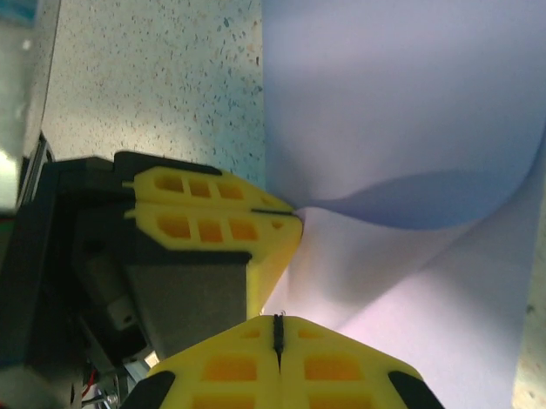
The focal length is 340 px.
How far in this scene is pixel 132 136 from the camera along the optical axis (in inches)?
10.08

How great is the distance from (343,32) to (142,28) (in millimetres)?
162

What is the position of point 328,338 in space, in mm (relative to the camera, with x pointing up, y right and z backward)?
(-30, 12, -75)

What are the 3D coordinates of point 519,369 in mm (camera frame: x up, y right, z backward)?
(-44, 66, -89)

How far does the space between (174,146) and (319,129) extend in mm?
114

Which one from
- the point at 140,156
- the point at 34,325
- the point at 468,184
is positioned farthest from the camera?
the point at 140,156

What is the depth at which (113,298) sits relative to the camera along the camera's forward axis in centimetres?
9.9

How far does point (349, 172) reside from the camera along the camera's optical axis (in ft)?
0.394

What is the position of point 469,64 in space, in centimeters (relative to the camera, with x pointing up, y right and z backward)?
(3.7, 5.1, -8.8)

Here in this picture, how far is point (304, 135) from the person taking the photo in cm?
13.3

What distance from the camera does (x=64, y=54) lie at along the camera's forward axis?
36.0 cm

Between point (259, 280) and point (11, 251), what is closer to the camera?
point (11, 251)

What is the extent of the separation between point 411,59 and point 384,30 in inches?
0.53

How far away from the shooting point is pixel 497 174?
0.087 m

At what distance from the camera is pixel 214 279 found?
0.100 metres

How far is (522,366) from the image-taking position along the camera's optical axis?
0.088 m

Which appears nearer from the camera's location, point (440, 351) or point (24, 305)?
point (24, 305)

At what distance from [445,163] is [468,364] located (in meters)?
0.060

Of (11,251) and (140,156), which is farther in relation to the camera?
(140,156)

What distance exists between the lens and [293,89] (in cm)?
13.3

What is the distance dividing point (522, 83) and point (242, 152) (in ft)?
0.362

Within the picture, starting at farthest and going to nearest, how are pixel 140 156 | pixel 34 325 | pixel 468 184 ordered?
pixel 140 156, pixel 468 184, pixel 34 325

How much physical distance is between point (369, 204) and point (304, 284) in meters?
0.049
